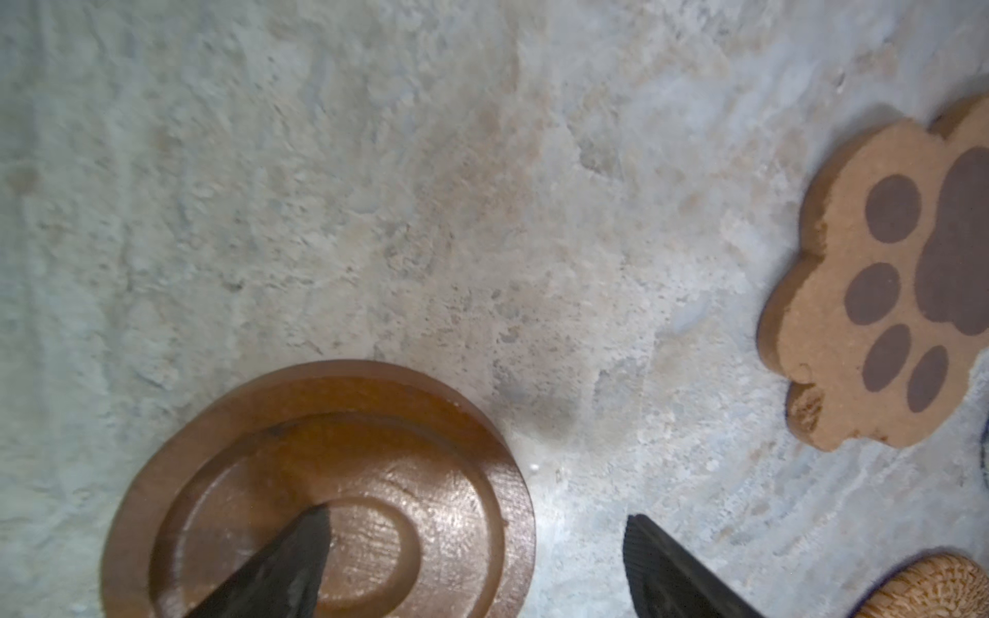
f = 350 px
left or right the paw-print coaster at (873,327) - Right.
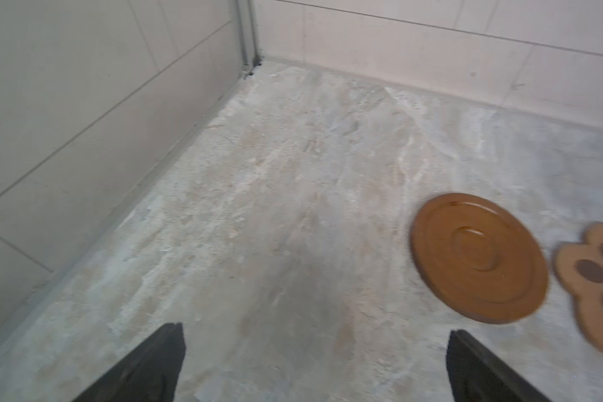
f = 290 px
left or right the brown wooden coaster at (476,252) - Right.
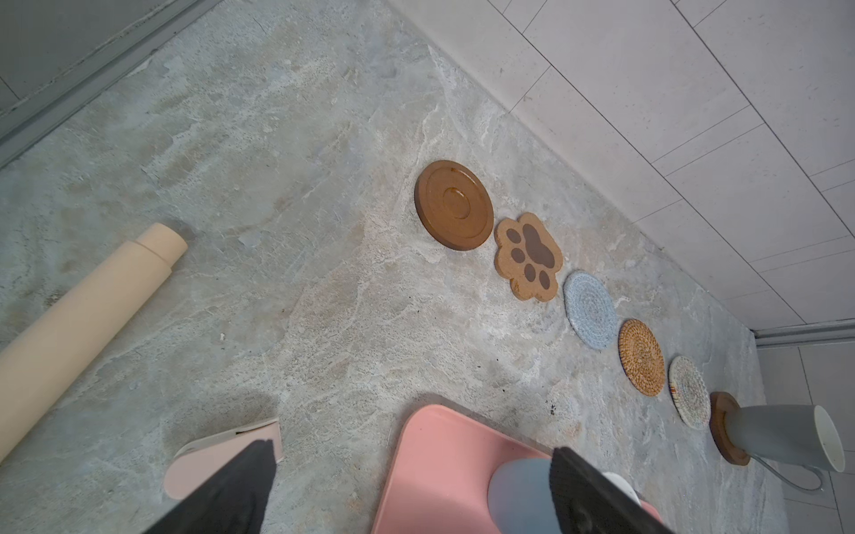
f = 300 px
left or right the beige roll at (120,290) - Left.
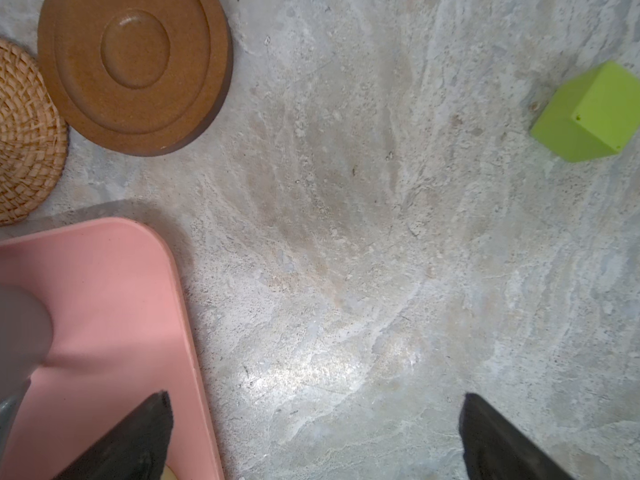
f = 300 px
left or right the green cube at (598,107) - Right.
